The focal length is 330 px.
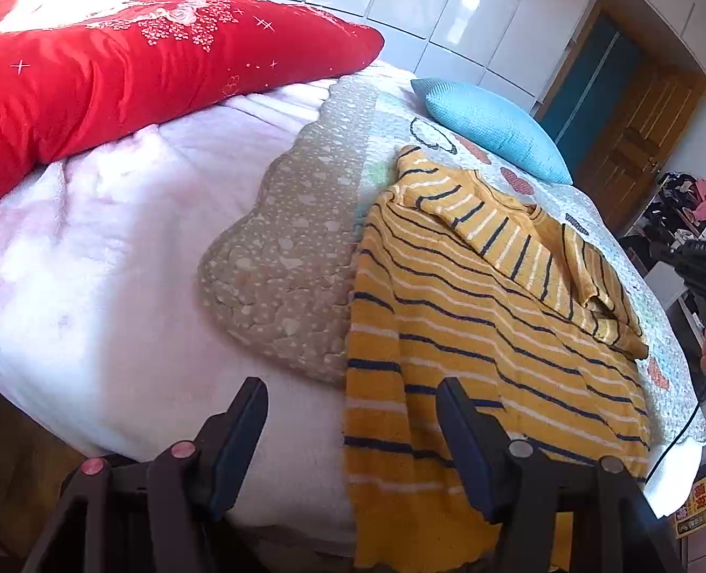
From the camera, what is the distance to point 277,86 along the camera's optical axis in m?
0.555

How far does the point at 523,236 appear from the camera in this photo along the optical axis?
1.348 feet

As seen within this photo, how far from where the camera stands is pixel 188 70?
0.306m

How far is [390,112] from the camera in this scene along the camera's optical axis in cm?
61.1

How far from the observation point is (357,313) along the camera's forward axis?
0.646 ft

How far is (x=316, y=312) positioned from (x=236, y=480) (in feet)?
0.474

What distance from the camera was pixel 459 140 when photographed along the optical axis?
2.113 feet

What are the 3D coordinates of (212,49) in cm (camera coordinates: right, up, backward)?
(-18.3, 31.2, -32.2)

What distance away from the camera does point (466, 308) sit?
0.841 ft

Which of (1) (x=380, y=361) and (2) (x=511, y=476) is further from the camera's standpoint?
(1) (x=380, y=361)

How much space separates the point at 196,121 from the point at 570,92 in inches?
133.57

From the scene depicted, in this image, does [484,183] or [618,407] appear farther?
[484,183]

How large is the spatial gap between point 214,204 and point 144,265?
0.312 feet

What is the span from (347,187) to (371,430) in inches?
10.37

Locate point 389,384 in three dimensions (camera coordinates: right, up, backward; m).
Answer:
(0.020, -0.053, -0.174)

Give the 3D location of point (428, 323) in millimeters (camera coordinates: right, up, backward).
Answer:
(53, -26, -227)

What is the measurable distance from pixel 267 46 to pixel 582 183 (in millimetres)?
3375

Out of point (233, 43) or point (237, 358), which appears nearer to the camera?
point (237, 358)

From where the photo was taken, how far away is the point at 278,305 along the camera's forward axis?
206 millimetres

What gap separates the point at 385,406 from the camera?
0.167 metres

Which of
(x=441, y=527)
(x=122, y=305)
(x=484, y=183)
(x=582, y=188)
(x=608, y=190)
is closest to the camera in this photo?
(x=441, y=527)

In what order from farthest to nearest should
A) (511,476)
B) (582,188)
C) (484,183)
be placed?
1. (582,188)
2. (484,183)
3. (511,476)

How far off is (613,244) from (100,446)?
96.1 centimetres
